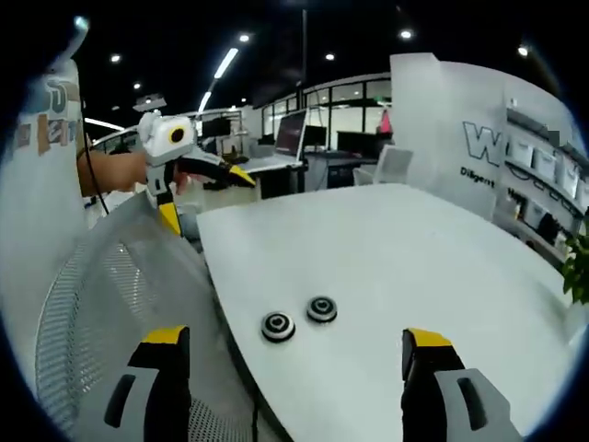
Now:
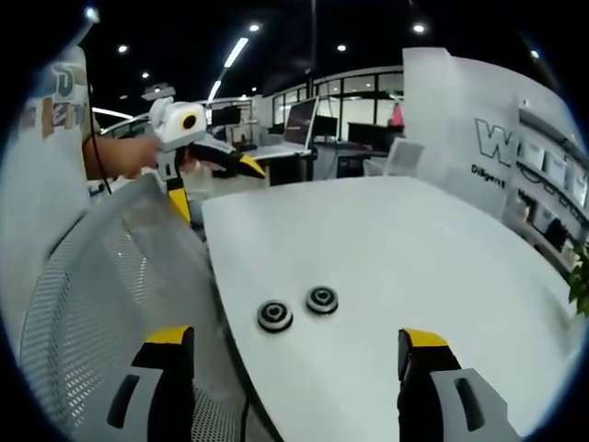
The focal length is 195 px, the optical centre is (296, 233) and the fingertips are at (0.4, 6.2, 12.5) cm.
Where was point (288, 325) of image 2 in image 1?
[290, 334]
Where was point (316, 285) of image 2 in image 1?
[315, 296]
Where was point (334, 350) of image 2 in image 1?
[336, 356]
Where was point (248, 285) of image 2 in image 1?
[248, 298]
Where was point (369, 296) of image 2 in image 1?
[367, 303]
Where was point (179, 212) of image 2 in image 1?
[170, 225]
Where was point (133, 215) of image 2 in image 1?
[130, 232]
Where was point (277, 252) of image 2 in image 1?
[275, 264]
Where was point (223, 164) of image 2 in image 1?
[212, 176]
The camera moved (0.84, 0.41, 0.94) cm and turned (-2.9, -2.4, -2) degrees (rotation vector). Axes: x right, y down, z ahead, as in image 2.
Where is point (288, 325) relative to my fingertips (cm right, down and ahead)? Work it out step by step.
Same point in image 1: (290, 334)
Lens distortion: small
Without the rotation = (290, 334) rotated by (2.9, 2.4, 2) degrees = (295, 322)
Disparity in x = 295 − 288 = 7 px, too small to triangulate
Depth ≈ 21.8 cm
Right of the camera ≈ -1.0 cm
Down from the camera ≈ 11.0 cm
From the fingertips = (right, down, depth) − fingertips = (-1.0, 11.0, 21.8) − (0.4, 6.2, 12.5) = (-1.4, 4.8, 9.3) cm
Between the fingers? no
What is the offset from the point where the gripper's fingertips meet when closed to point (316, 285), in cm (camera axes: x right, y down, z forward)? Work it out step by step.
Same point in image 1: (315, 296)
Lens distortion: small
Without the rotation = (315, 296) rotated by (2.9, 2.4, 2) degrees = (321, 286)
Disparity in x = 321 − 316 = 5 px, too small to triangulate
Depth ≈ 28.9 cm
Right of the camera ≈ 3.0 cm
Down from the camera ≈ 7.9 cm
From the fingertips = (right, down, depth) − fingertips = (3.0, 7.9, 28.9) − (0.4, 6.2, 12.5) = (2.6, 1.7, 16.4) cm
Between the fingers? no
